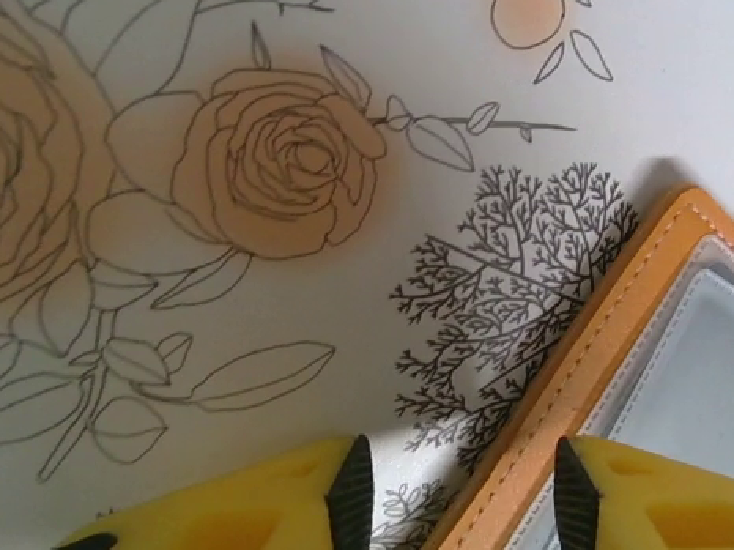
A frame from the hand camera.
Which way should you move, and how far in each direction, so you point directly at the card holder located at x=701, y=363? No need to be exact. Right: 2 inches, then up: 0 inches
